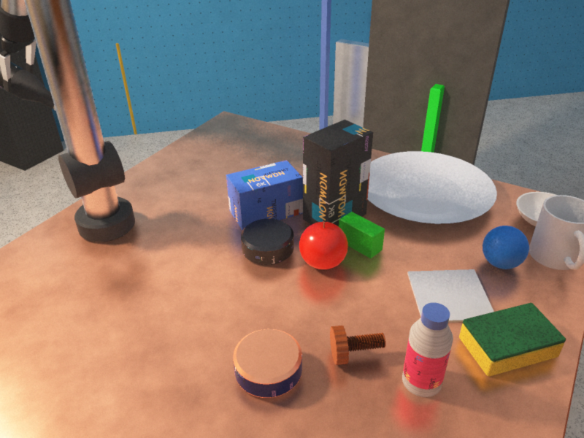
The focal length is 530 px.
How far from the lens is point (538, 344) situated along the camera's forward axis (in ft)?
2.16

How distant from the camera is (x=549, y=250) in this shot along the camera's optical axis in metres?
0.81

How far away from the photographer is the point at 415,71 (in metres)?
1.99

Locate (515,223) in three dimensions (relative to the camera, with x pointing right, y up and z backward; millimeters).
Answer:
(387, -7, -921)

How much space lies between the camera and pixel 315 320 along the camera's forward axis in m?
0.74

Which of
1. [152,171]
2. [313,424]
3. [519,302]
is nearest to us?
[313,424]

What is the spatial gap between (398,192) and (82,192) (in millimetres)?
554

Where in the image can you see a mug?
(559, 234)

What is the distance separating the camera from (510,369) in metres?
0.66

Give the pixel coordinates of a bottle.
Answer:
(28,86)

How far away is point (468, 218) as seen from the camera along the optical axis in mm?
896

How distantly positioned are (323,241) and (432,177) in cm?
35.8

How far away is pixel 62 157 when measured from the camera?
0.82 meters

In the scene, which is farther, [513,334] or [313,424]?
[513,334]

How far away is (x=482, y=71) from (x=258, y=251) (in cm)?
138.9

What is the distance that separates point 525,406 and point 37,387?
1.943 ft

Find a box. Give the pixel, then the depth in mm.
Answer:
(336, 172), 834 mm

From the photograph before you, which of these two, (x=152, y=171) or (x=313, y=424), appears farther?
(x=152, y=171)

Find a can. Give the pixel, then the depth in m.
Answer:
(268, 363), 0.639 m

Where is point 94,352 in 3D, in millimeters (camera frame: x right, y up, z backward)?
(-261, -176, -701)

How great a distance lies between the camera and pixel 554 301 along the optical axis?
765mm
